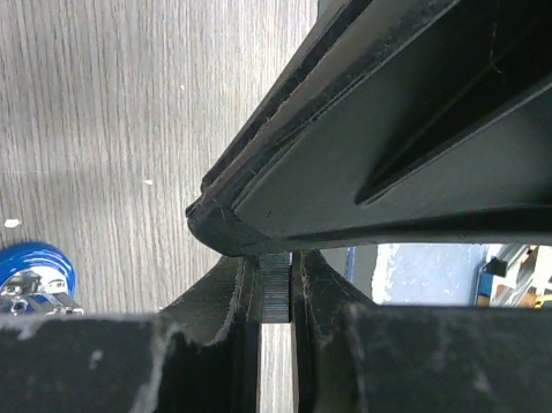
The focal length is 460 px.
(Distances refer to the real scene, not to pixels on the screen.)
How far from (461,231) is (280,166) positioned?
3.8 cm

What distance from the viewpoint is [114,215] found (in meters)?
0.21

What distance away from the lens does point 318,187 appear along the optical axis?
88 mm

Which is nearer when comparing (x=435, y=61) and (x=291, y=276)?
(x=435, y=61)

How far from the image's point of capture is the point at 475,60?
7.3 cm

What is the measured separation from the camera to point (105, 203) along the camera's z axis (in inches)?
8.13

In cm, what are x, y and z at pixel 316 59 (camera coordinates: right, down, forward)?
(0.9, -3.2, 9.7)

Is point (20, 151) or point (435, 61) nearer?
point (435, 61)

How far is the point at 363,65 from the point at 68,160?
15.7cm

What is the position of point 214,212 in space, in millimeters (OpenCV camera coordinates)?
(-12, 1, 92)

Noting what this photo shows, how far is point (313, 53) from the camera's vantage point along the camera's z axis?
97 mm

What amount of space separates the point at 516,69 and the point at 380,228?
0.128ft

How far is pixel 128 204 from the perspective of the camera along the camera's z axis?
0.706 feet

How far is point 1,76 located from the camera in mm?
163

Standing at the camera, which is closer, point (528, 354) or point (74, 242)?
point (528, 354)

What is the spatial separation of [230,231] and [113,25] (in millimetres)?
138

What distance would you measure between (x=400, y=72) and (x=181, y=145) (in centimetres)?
17.1

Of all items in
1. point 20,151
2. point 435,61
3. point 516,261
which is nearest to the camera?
point 435,61

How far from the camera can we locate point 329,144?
0.08m

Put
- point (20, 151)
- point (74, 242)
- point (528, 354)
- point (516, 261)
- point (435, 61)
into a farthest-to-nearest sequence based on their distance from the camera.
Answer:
point (516, 261) → point (74, 242) → point (20, 151) → point (435, 61) → point (528, 354)

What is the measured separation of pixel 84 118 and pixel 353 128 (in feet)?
0.48

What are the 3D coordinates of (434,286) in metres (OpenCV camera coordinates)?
(0.198, 0.100, 0.568)

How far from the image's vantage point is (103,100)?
193 mm
